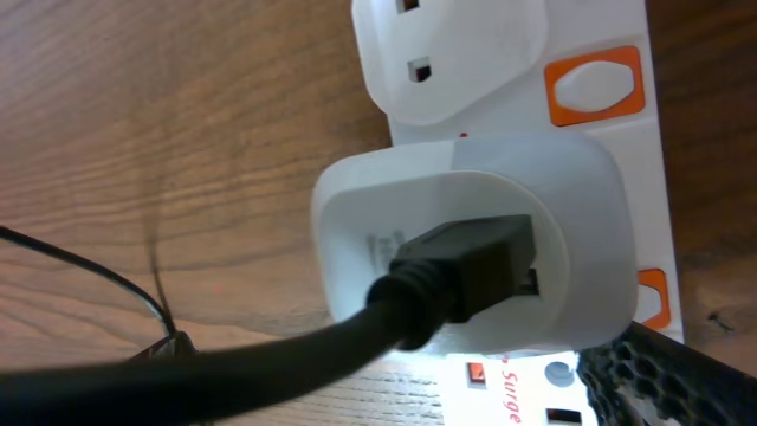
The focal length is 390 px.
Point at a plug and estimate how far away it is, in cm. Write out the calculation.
Pixel: (445, 49)
Edges: (361, 62), (536, 62)
Size in pixels = 536 - 361 = 175 px
Physical size ~ 4.5 cm
Distance from the camera = focal length * physical size / size in pixels = 390 * 4.5 / 175 = 10.0 cm
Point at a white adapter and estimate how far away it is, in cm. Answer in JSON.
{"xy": [400, 189], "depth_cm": 7.8}
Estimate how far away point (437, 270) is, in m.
0.04
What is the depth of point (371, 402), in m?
0.16
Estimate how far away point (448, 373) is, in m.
0.12
